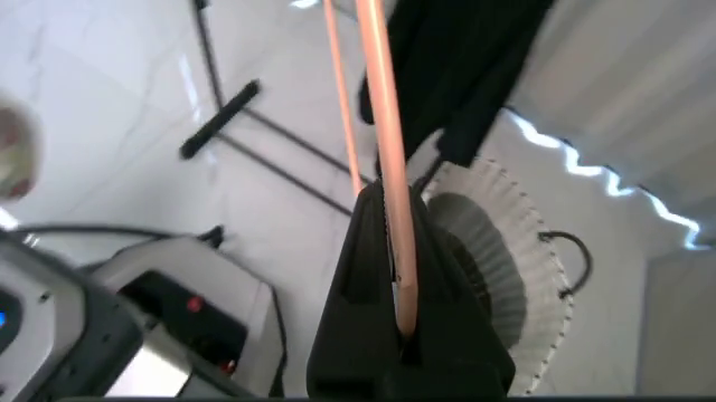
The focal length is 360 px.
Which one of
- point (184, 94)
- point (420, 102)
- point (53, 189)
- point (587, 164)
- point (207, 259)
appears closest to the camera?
point (420, 102)

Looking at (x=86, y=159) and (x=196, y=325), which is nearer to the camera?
(x=196, y=325)

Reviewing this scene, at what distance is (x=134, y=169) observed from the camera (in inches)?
45.57

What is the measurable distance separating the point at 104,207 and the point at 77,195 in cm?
8.7

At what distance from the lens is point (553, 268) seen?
2.567 feet

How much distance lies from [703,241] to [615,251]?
0.384 m

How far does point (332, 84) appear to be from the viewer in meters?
1.437

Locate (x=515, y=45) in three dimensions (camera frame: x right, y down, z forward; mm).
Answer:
(205, -199, 456)

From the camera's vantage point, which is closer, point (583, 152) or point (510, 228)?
point (510, 228)

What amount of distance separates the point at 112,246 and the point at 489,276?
3.557 ft

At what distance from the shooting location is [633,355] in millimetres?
1202

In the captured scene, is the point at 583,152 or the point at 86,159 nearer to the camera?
the point at 86,159

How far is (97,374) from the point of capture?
0.983 ft

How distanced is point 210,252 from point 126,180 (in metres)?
0.521

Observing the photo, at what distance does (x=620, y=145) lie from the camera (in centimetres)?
140.0

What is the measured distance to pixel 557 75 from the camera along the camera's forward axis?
1342 mm

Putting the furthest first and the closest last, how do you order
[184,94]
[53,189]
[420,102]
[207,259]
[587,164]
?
[587,164] > [184,94] > [53,189] > [207,259] > [420,102]

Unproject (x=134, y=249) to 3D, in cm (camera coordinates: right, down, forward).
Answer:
(-50.5, 11.2, 82.2)

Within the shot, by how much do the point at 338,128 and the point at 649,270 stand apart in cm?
131.8

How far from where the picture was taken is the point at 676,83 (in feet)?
3.746

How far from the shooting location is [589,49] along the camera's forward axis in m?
1.210

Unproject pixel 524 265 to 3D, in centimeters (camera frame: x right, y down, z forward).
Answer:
(41.6, 15.8, 88.0)

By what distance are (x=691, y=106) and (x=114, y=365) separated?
5.360 feet
